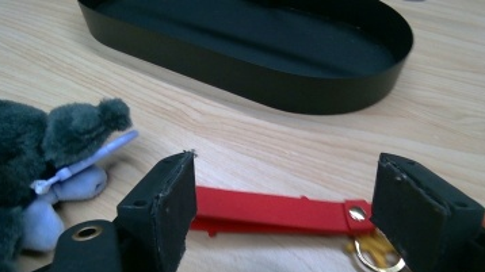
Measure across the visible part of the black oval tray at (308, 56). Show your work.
True size ~ 21.0 cm
Opposite edges: (138, 57), (405, 57)
Size in the image = 405 - 138 = 267 px
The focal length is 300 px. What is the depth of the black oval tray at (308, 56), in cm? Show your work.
Depth = focal length * true size / size in the image = 300 * 21.0 / 267 = 23.6 cm
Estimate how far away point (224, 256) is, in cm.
13.3
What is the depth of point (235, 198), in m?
0.136
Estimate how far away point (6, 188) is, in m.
0.113
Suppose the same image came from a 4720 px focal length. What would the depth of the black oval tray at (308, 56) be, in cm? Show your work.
Depth = focal length * true size / size in the image = 4720 * 21.0 / 267 = 371.2 cm
